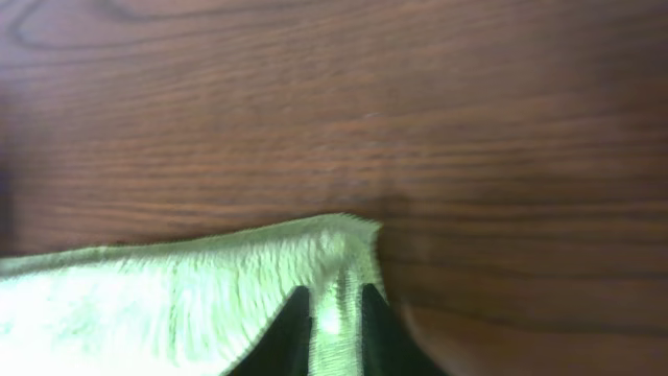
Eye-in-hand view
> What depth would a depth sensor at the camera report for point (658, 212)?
10.6 centimeters
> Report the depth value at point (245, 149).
17.0 centimeters
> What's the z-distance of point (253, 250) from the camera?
14.7 centimeters
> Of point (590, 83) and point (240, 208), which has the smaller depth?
point (590, 83)
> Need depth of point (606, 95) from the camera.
11.9 centimeters
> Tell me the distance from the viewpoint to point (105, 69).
22.9 centimeters
